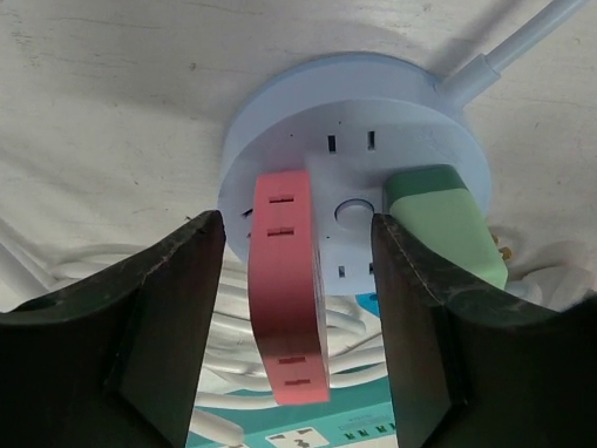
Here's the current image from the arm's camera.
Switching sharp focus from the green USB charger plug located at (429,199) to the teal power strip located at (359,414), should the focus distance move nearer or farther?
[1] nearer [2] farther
2
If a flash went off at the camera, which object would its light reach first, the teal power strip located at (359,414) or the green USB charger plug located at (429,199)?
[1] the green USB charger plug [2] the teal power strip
1
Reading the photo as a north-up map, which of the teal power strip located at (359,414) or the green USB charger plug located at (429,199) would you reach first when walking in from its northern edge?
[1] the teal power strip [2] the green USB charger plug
2
